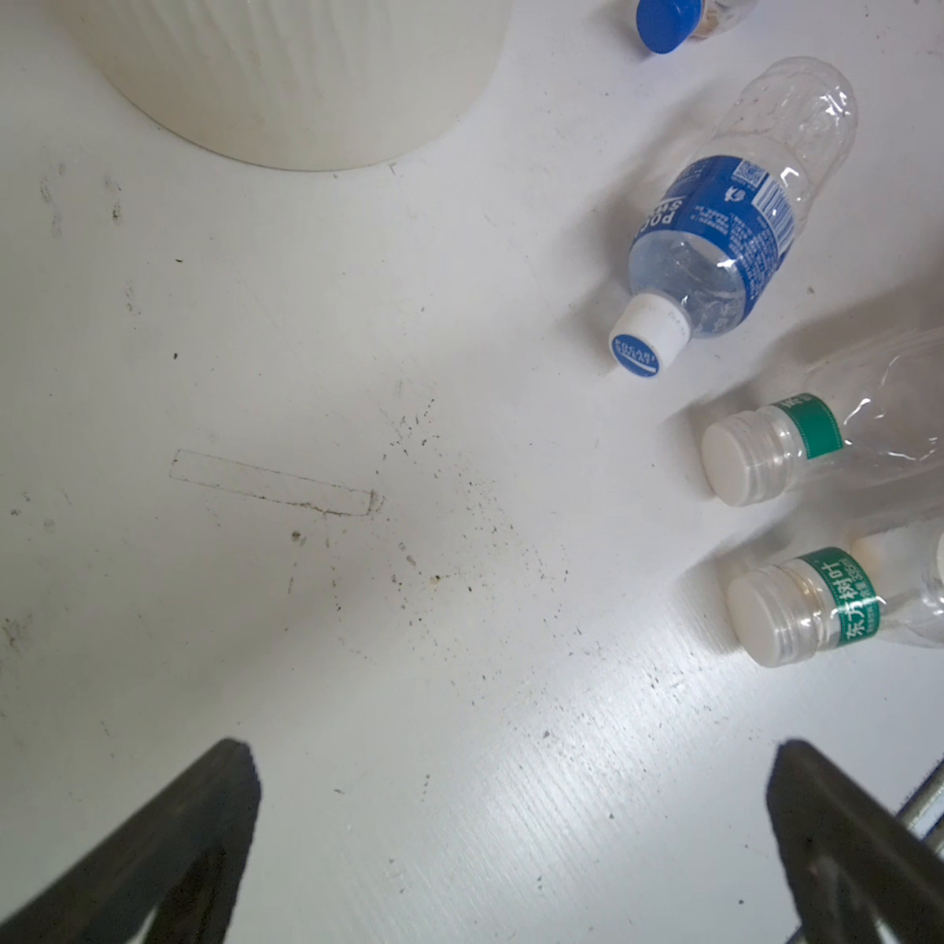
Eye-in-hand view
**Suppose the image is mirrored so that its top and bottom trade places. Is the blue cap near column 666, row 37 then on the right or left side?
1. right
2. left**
1. right

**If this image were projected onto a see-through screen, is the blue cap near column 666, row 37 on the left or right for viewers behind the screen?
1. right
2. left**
2. left

